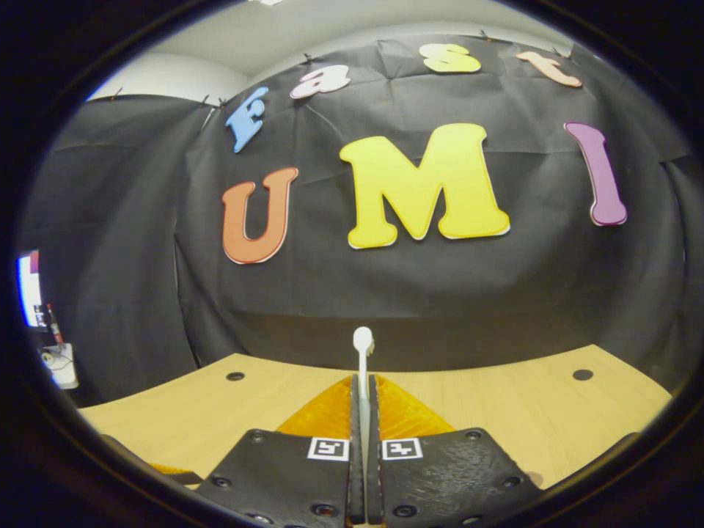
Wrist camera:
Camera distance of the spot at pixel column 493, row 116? 404 mm
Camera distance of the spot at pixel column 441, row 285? 452 mm
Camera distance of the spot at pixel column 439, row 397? 372 mm
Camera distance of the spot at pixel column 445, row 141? 450 mm
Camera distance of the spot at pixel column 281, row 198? 628 mm
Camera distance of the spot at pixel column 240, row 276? 675 mm
